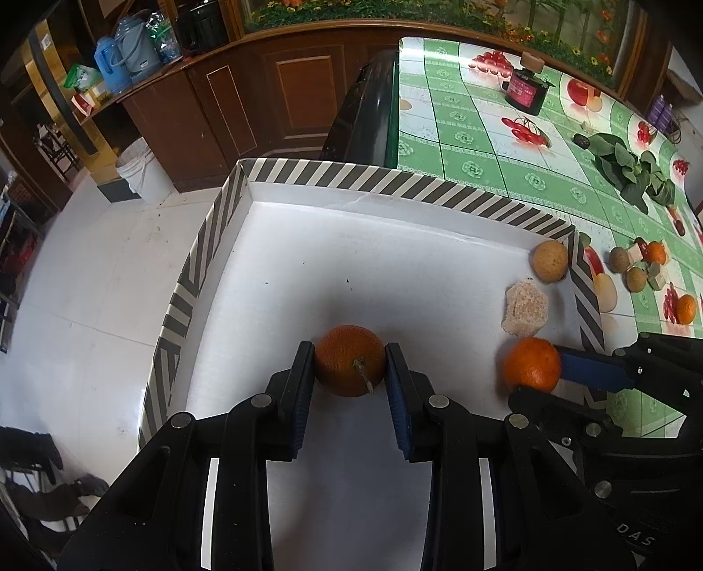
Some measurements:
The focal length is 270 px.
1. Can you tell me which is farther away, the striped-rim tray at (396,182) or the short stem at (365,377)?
The striped-rim tray.
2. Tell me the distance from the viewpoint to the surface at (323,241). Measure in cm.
15.6cm or so.
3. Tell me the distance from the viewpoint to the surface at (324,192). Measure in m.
Around 0.154m.
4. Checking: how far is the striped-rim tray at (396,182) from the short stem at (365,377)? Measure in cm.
Roughly 10.4cm in a straight line.
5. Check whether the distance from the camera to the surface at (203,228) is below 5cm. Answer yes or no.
no
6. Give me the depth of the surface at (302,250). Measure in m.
Its depth is about 0.154m.
